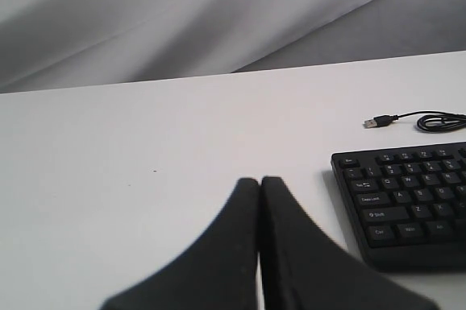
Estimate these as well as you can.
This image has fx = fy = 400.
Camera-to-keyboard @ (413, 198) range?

36.5 centimetres

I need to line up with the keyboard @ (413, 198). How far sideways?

14.1 centimetres right

